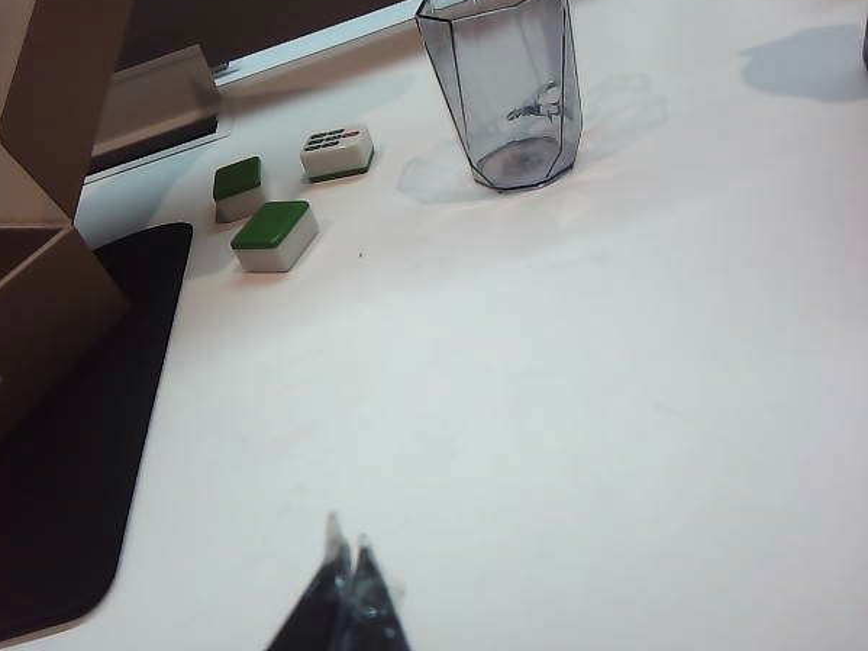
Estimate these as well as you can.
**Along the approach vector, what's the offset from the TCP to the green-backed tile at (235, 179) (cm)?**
Roughly 36.3 centimeters

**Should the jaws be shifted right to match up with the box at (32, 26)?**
No

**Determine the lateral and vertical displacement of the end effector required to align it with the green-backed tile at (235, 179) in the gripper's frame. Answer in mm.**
Left: 120 millimeters and down: 83 millimeters

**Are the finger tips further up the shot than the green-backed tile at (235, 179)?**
No

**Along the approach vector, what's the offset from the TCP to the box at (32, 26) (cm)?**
Roughly 28.4 centimeters

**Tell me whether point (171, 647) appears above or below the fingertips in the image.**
Below

